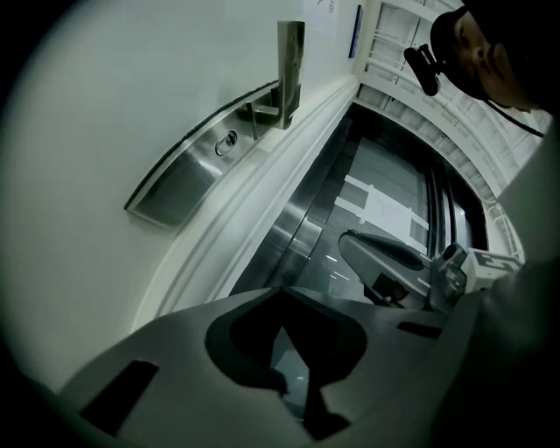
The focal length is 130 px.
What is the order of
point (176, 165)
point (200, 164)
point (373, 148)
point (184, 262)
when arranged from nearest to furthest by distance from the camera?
point (176, 165) → point (200, 164) → point (184, 262) → point (373, 148)

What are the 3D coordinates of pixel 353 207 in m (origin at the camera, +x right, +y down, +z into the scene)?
(0.389, -0.085, 0.652)

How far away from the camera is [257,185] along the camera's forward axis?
222 millimetres

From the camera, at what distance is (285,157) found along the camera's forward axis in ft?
0.844

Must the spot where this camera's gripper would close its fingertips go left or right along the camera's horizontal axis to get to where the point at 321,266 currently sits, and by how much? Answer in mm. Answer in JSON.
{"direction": "right", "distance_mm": 173}

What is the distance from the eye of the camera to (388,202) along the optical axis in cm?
66.8

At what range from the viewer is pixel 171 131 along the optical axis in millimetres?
90

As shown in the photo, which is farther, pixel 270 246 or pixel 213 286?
pixel 270 246

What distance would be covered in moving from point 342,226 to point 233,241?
55.4 centimetres

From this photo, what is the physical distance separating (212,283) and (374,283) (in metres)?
0.242

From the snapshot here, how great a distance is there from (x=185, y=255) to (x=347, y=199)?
2.429 feet

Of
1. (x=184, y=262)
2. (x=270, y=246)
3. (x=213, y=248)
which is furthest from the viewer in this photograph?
(x=270, y=246)

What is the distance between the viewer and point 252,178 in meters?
0.205

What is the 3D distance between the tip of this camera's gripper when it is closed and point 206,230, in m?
0.131

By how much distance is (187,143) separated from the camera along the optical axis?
0.105 m

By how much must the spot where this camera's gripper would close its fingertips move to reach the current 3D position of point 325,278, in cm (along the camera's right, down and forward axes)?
(18.6, 18.6, 42.2)

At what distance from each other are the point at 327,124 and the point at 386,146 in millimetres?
973

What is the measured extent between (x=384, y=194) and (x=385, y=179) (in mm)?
141

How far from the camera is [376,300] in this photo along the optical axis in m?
0.091

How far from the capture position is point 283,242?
0.557m

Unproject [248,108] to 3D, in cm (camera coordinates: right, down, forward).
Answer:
(-4.2, -15.2, 13.8)

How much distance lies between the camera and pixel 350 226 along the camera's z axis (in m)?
0.616

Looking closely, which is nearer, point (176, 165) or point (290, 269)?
point (176, 165)

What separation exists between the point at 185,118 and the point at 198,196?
0.091 meters

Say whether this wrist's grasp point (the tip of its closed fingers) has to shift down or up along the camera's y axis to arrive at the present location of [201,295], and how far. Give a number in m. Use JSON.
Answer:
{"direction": "down", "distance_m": 0.073}

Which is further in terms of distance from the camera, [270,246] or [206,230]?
[270,246]

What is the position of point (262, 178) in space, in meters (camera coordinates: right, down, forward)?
(-0.032, -0.080, 0.224)
